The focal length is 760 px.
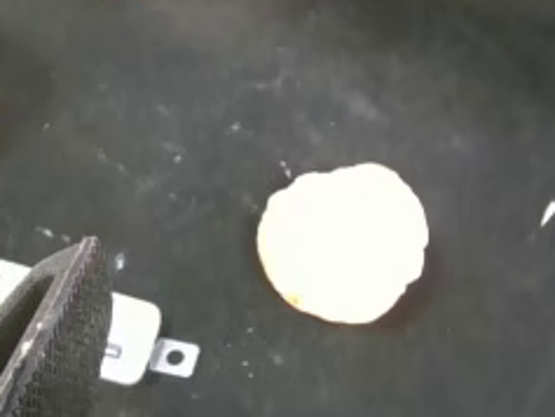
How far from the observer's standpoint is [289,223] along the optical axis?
0.35 m

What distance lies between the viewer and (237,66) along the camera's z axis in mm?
438

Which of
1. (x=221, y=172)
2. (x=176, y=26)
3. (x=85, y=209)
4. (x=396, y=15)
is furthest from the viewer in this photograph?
(x=396, y=15)

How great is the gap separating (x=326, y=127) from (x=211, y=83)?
6.8 cm

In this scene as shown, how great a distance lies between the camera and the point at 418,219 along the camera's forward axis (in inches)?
14.06

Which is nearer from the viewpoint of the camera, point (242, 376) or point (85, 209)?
point (242, 376)

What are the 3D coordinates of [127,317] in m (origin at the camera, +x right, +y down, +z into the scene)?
(-0.066, 0.049, 0.337)

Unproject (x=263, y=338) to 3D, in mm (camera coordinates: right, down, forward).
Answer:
(-6, 61, 351)

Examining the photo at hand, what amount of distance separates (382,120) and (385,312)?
0.12 m

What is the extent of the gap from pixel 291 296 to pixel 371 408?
64 millimetres

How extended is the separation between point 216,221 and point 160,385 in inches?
3.52

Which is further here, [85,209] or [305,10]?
[305,10]

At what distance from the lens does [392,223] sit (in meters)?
0.35

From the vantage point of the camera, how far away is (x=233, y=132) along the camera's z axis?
1.353 ft

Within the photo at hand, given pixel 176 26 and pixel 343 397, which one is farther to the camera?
pixel 176 26

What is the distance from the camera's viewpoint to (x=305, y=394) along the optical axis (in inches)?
13.35

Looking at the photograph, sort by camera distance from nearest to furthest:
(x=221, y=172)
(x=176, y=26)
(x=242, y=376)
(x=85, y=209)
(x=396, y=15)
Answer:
(x=242, y=376), (x=85, y=209), (x=221, y=172), (x=176, y=26), (x=396, y=15)

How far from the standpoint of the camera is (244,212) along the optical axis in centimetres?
38.7

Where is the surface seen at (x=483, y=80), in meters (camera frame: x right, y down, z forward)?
(0.127, -0.077, 0.465)

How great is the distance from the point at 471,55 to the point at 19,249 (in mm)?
292

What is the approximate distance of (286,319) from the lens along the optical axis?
35.8 centimetres

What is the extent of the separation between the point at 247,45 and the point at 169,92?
2.30 inches

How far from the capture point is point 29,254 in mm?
355
